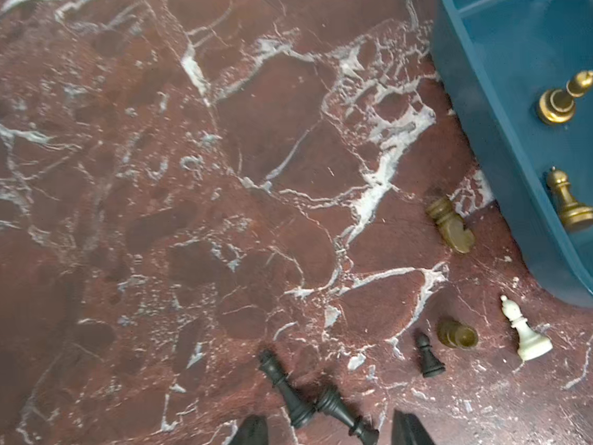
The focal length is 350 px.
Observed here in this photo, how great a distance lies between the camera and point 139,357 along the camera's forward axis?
24.4 centimetres

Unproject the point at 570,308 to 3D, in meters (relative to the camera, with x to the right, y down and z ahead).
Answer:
(0.182, 0.054, 0.215)

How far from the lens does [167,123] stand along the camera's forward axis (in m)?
0.276

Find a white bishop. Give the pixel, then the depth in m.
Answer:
(527, 330), 0.207 m

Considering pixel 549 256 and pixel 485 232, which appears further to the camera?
pixel 485 232

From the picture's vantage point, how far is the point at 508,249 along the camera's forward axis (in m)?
0.228

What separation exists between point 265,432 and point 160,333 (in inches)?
6.64

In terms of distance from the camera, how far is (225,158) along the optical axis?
265 mm

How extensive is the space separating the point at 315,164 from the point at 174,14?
166 millimetres

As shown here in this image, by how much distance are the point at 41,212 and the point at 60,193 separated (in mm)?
18

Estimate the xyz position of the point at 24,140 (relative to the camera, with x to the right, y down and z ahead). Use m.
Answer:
(-0.204, -0.058, 0.287)

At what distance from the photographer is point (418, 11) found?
27.1 centimetres

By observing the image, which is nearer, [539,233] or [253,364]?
[539,233]

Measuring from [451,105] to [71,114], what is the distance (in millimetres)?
289

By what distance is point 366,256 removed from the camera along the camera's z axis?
238mm

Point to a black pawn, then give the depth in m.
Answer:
[427,355], 0.214 m

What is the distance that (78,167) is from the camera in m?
0.277

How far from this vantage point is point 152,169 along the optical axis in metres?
0.270
